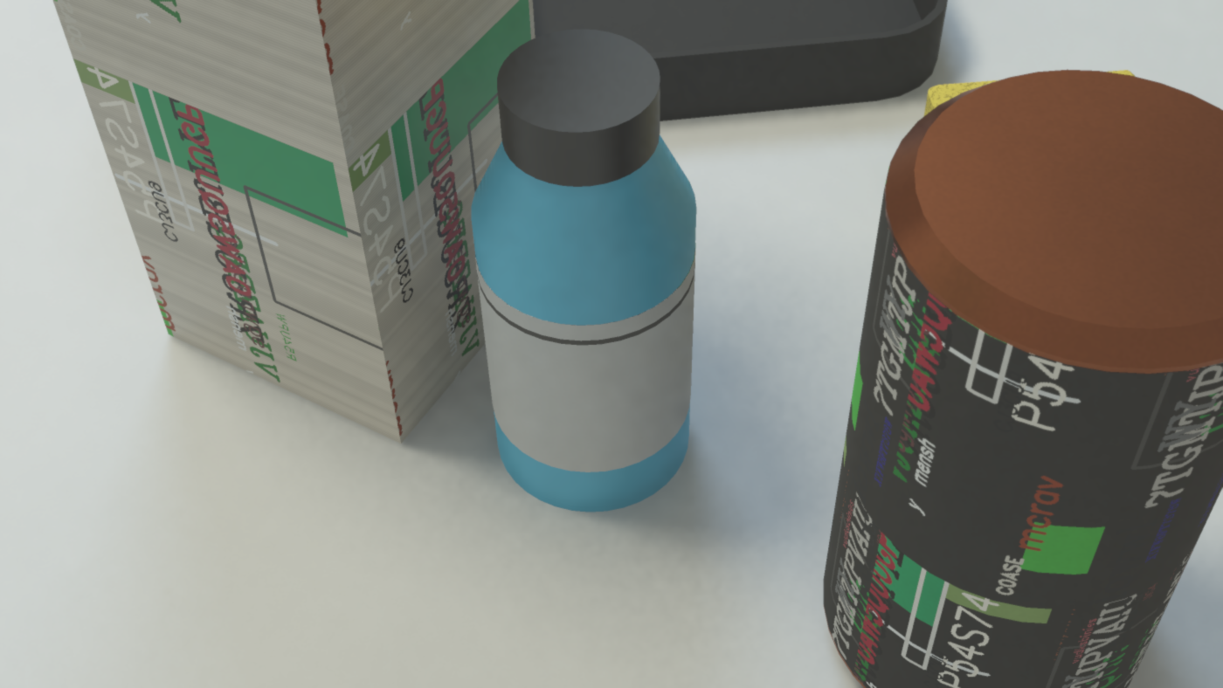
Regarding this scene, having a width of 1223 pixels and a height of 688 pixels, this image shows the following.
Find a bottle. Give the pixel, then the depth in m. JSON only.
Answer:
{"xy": [586, 274], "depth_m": 0.291}

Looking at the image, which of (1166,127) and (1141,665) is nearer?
(1166,127)

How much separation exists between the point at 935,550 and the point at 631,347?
0.076 m

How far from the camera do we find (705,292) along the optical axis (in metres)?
0.391

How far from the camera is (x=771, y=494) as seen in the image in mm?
348

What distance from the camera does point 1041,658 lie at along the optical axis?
0.276m

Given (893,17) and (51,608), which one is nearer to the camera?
(51,608)

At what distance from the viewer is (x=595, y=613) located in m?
0.328

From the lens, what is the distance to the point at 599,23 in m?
0.461

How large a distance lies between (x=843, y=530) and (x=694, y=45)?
202 millimetres

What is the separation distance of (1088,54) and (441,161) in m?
0.221

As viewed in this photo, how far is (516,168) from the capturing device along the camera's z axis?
0.288 meters

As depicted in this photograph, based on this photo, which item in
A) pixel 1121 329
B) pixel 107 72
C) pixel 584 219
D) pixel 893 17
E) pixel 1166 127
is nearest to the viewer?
pixel 1121 329

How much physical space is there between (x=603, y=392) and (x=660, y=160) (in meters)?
0.051

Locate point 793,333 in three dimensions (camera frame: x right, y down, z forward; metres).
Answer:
(0.045, -0.002, 0.381)

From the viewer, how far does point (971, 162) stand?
0.240m

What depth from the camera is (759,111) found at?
437 millimetres

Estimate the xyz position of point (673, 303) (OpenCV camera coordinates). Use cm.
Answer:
(1.2, -0.8, 30.7)
